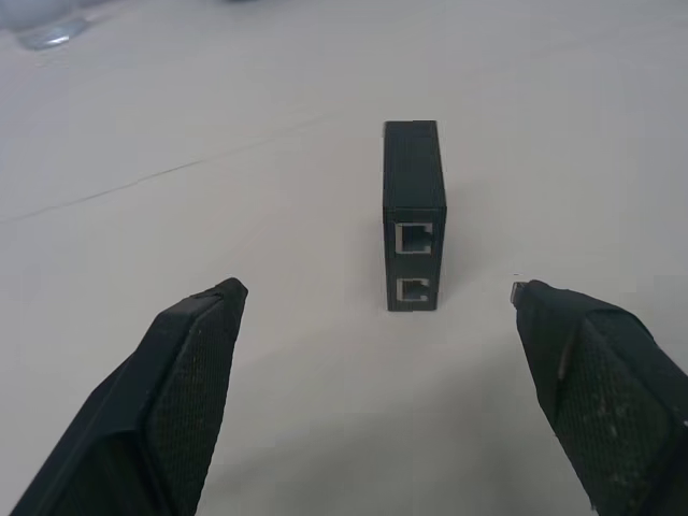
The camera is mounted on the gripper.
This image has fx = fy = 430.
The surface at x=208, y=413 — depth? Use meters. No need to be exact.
About 0.08 metres.

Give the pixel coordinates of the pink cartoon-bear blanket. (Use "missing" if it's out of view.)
missing

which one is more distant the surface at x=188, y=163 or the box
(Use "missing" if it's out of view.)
The surface at x=188, y=163.

